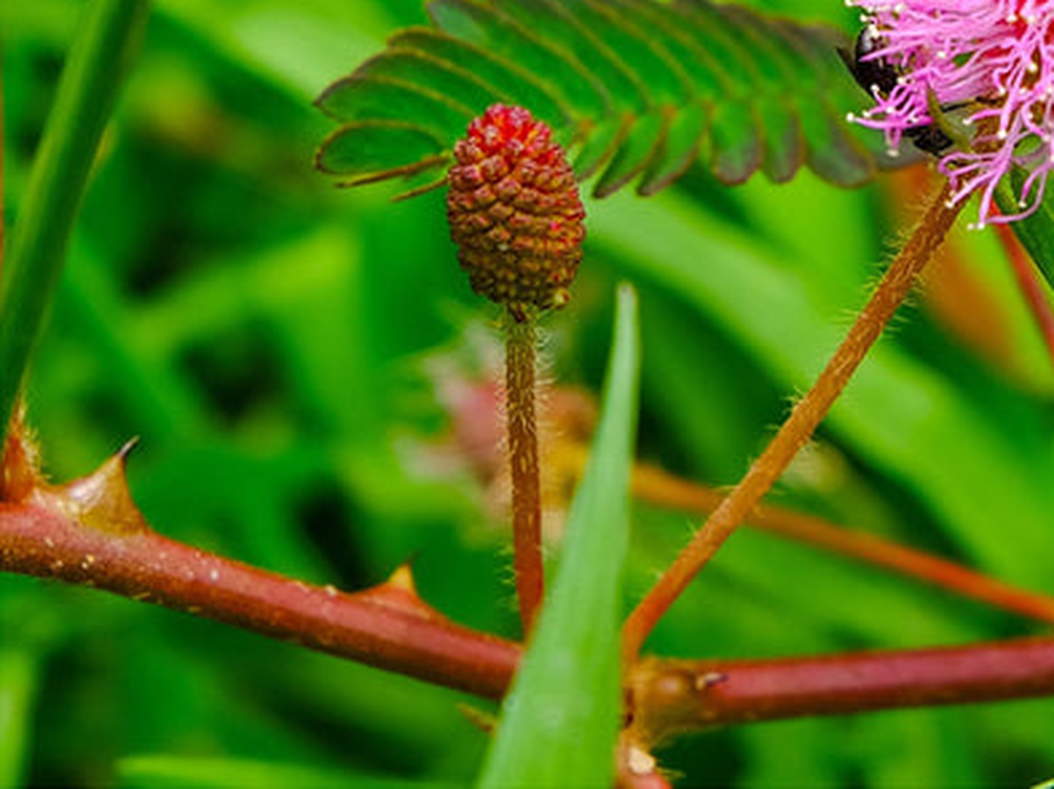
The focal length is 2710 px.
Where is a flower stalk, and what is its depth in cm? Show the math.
Position in the image: (524, 283)
Opposite edges: (508, 106), (529, 632)
Size in the image = sqrt((529 - 508)^2 + (632 - 106)^2) = 526 px
True size: about 1.9 cm
Depth = focal length * true size / size in the image = 2710 * 1.9 / 526 = 9.8 cm
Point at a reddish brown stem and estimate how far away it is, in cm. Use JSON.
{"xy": [950, 672], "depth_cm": 11.8}
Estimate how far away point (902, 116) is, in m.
0.102
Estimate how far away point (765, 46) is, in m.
0.122
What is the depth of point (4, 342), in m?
0.099
